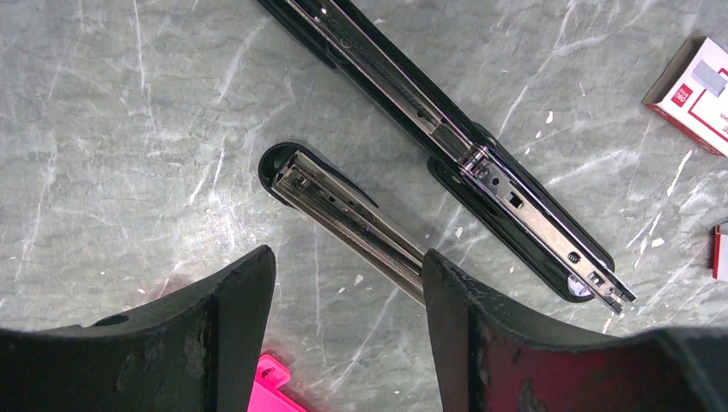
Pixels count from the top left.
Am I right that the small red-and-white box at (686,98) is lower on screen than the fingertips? no
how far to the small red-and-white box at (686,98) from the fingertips 8.1 inches
